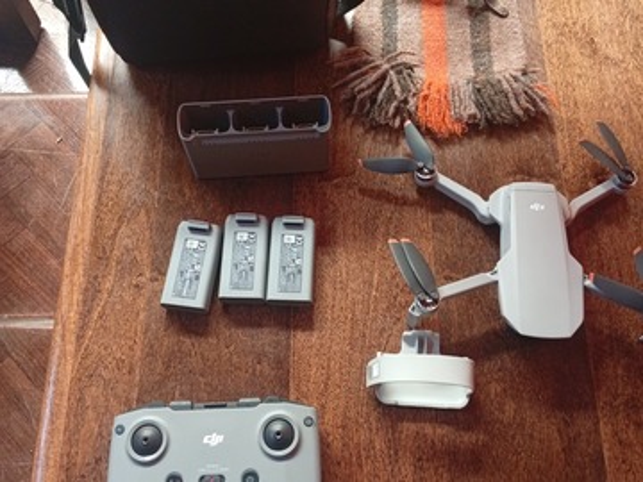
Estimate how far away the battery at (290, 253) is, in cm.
45.0
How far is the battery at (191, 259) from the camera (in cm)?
44.8
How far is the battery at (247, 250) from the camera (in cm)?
45.1
